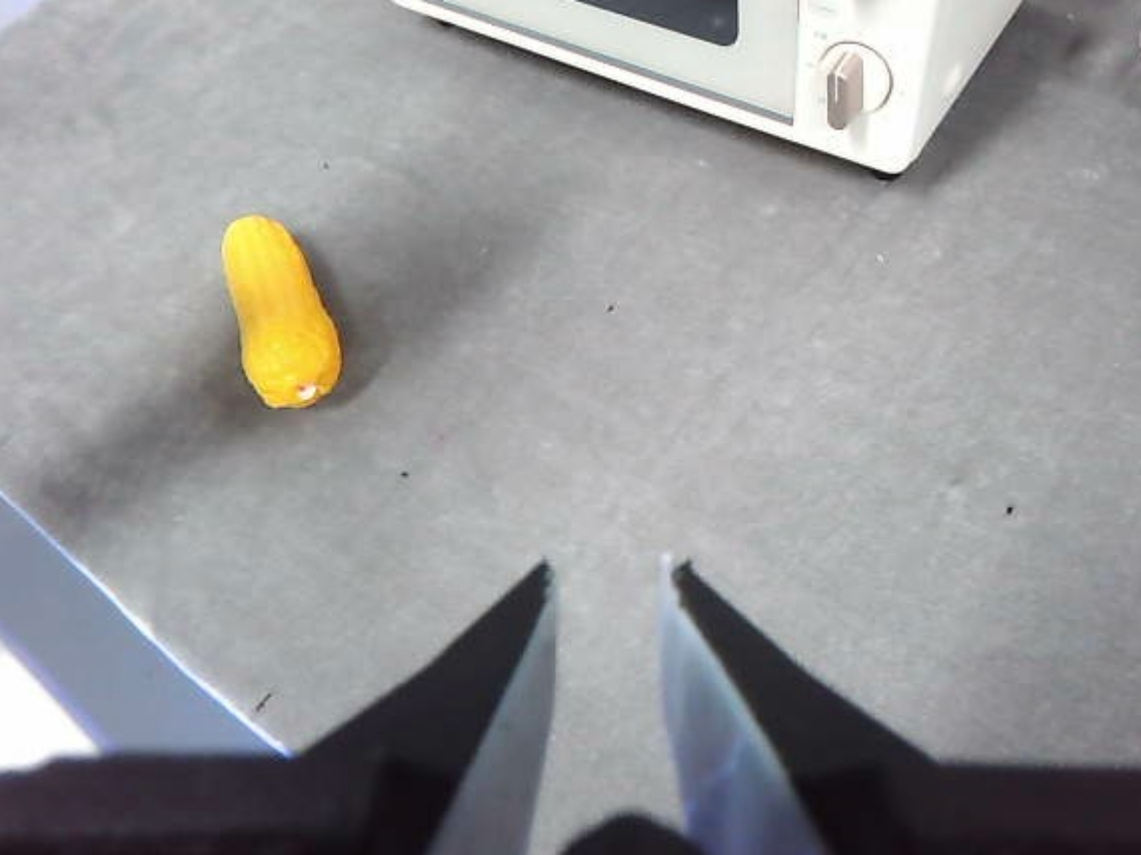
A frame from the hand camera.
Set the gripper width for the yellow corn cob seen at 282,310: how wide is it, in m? About 0.043 meters.
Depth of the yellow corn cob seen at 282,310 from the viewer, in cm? About 44.6 centimeters from the camera.
